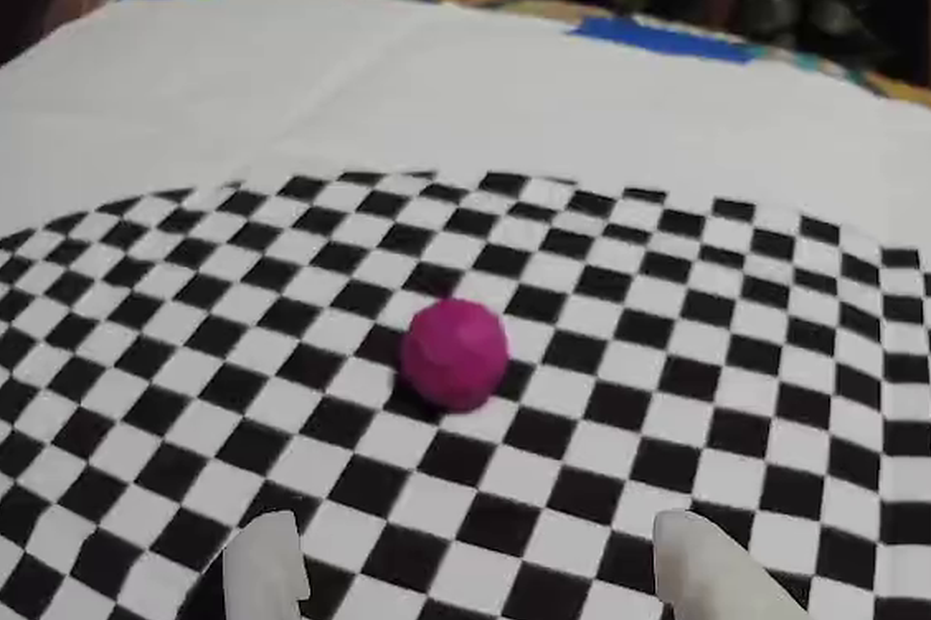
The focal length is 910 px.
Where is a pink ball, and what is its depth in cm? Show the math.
Pixel: (456, 352)
Endpoints: (427, 402), (482, 304)
Apparent size = sqrt((482 - 427)^2 + (402 - 304)^2) = 112 px
Actual size: about 3.4 cm
Depth = focal length * actual size / apparent size = 910 * 3.4 / 112 = 27.6 cm
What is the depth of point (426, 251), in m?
0.348
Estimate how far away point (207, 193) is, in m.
0.368
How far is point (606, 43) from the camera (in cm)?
53.4
